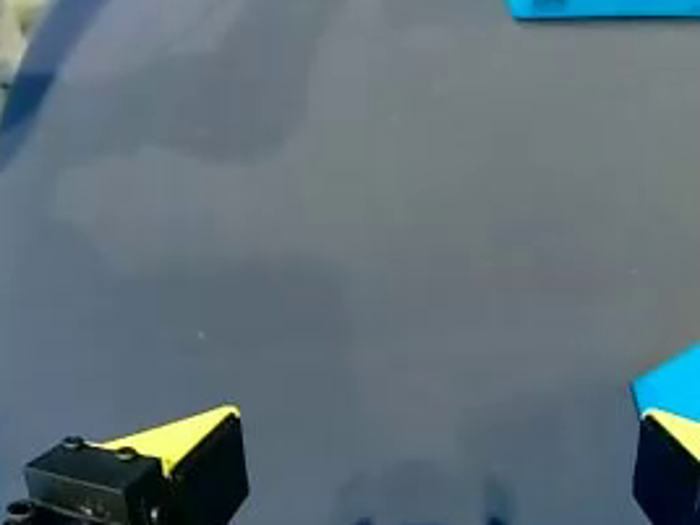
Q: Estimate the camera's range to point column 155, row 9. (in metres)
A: 0.621 m, roughly.
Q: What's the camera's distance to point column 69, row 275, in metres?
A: Approximately 0.486 m.
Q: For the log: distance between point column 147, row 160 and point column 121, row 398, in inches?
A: Just about 9.2 in.
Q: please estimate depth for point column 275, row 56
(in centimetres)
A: 56.3 cm from the camera.
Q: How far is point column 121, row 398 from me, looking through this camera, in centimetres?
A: It's about 43.6 cm away.
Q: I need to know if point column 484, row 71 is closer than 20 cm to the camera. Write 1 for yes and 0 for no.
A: 0
